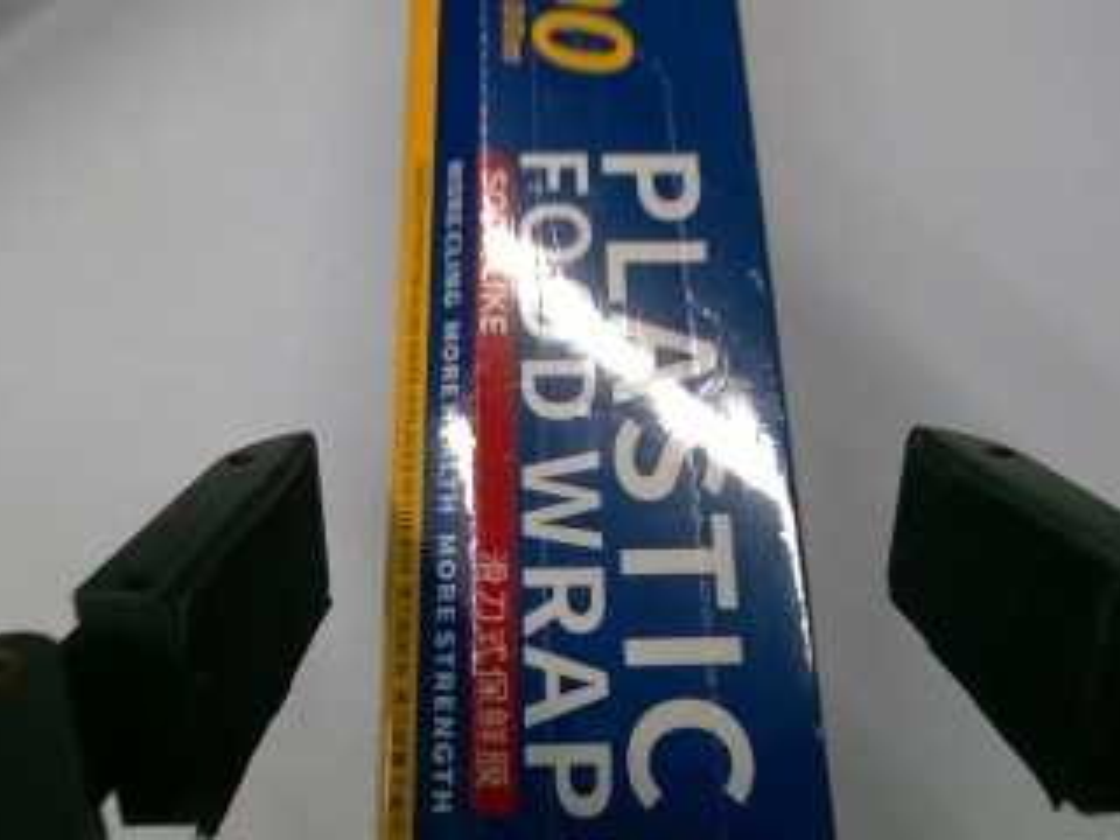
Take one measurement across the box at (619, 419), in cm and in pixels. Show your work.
Real size ≈ 5.0 cm
Edges: (397, 419), (785, 419)
Size in pixels = 785 - 397 = 388 px
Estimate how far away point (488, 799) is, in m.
0.09
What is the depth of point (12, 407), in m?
0.17
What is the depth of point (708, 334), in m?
0.10
